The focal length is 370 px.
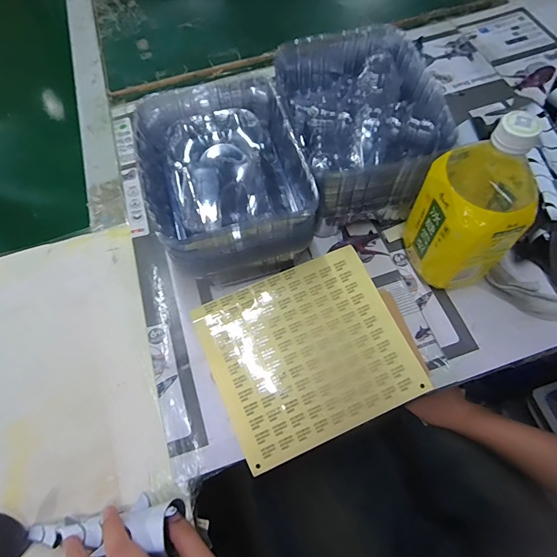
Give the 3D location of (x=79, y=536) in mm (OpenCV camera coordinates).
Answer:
(-174, 226, 320)

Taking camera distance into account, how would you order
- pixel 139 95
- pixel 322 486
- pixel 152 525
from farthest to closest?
pixel 139 95 → pixel 322 486 → pixel 152 525

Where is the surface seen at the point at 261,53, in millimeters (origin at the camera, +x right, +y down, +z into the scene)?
(-30, -390, 633)

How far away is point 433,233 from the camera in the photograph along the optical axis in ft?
1.240

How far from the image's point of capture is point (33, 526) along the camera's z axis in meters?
0.343

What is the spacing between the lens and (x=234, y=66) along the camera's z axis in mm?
631

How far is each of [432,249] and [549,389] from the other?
49.8 centimetres

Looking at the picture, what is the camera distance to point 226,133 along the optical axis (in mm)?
421

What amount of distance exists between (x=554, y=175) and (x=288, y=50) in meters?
0.347

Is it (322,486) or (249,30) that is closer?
(322,486)

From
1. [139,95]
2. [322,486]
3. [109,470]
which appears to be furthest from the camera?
[139,95]

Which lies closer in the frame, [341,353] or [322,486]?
[341,353]

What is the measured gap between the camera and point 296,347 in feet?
1.332

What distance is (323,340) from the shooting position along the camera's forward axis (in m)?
0.408

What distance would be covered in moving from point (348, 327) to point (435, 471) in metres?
0.236

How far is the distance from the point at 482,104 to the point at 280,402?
0.553 metres

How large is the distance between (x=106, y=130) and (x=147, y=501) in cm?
51.8

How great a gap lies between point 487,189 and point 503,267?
0.354 ft

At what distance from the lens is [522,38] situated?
0.627m

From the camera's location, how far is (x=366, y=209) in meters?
0.428

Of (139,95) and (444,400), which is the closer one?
(444,400)

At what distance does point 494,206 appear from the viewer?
392 millimetres

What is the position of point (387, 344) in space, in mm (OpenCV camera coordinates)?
(122, 74, 408)
